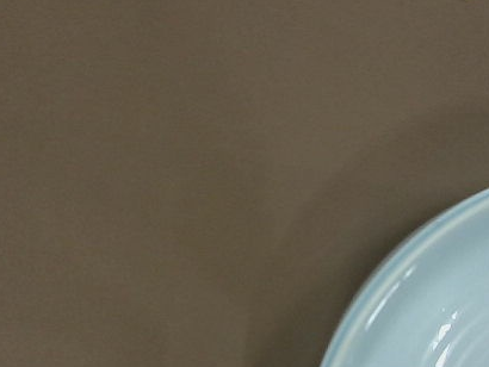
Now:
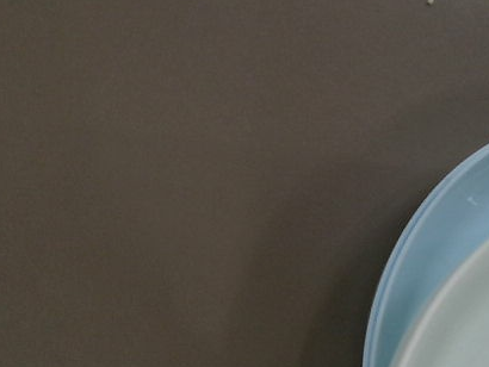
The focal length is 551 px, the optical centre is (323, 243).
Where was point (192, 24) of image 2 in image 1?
[176, 6]
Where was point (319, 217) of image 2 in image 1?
[296, 234]
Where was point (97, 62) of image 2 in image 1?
[63, 45]
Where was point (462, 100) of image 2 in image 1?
[481, 117]
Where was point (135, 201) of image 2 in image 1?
[98, 204]
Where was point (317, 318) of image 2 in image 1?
[281, 334]
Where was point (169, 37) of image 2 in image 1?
[148, 20]
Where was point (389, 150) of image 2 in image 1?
[386, 168]
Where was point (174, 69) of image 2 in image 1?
[151, 59]
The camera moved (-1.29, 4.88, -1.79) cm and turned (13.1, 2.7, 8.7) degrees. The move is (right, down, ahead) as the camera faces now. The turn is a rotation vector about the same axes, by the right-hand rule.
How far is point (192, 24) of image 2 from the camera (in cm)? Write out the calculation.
In image 1: (176, 6)
Lens distortion: too large to triangulate
Depth ≈ 18.0 cm
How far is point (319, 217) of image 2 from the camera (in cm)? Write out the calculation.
In image 1: (296, 234)
Lens distortion: small
Without the rotation = (296, 234) rotated by (-13.1, -2.7, -8.7) degrees = (278, 368)
Parallax in y = 368 − 217 = 151 px
Pixels from centre = 368 − 243 = 125 px
Depth = (focal length × move down − pixels from centre × move ahead) / parallax = (551 × 4.88 − 125 × (-1.79)) / 151 = (2688.88 − (-223.75)) / 151 = 2912.63 / 151 = 19.3 cm
